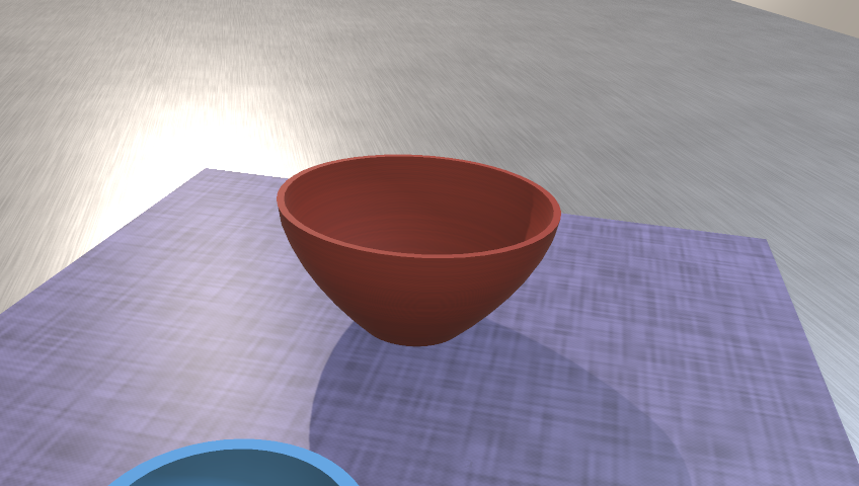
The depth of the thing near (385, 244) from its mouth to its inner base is 1.4 inches.
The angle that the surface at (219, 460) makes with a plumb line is 5 deg.
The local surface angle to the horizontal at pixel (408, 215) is 59 deg.
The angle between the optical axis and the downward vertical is 66 deg.
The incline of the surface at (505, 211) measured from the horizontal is 65 deg.
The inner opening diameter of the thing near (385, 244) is 3.2 inches.
